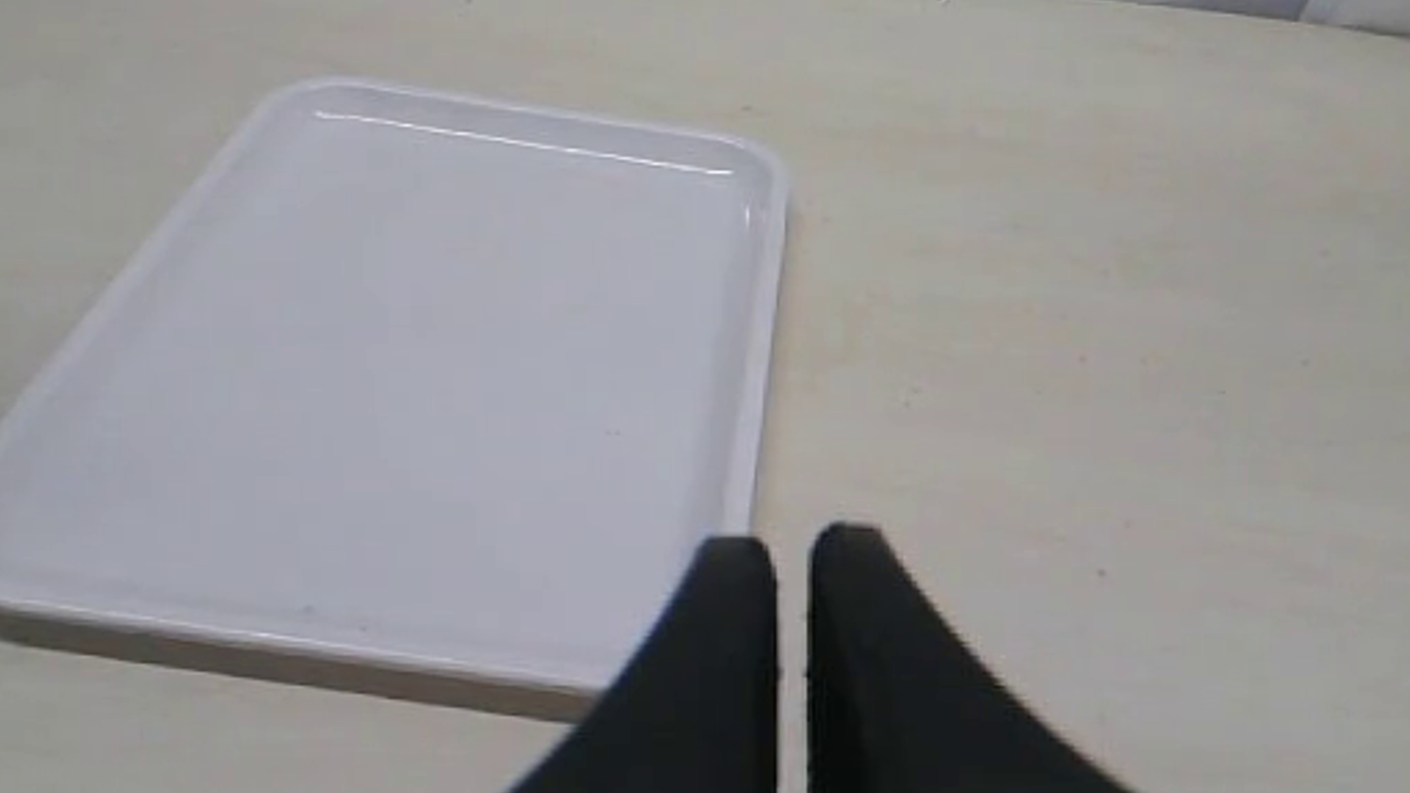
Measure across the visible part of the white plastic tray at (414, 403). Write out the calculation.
True span ≈ 19.8 cm
Edge pixels: (77, 331), (758, 431)
Apparent span = sqrt((758 - 77)^2 + (431 - 331)^2) = 688 px
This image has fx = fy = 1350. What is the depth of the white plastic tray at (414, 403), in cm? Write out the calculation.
Distance = focal length * true span / apparent span = 1350 * 19.8 / 688 = 38.9 cm
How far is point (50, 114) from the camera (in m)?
0.502
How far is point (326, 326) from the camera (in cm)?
42.0
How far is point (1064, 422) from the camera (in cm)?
42.5
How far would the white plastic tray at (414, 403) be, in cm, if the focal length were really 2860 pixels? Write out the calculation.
Distance = focal length * true span / apparent span = 2860 * 19.8 / 688 = 82.3 cm
